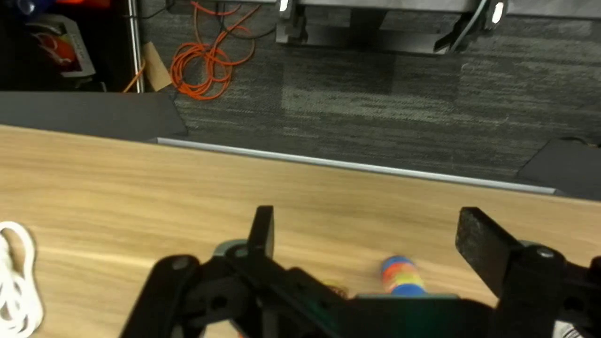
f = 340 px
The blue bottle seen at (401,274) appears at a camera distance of 0.288 m.
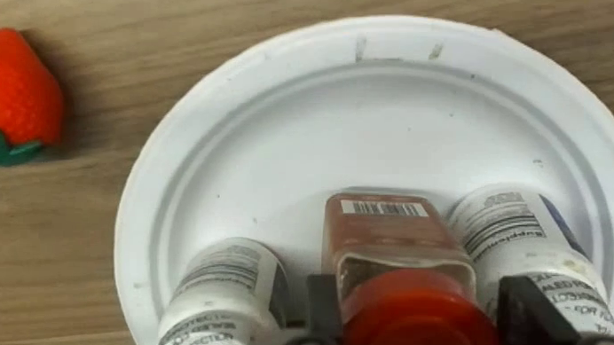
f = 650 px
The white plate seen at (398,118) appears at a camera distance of 0.257 m.
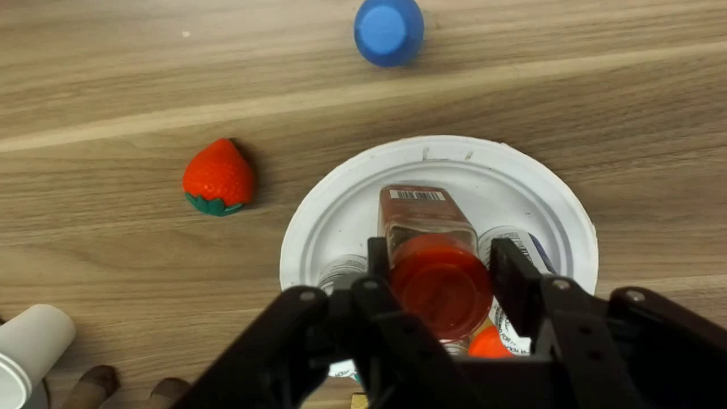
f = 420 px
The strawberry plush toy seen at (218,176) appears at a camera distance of 0.252 m.
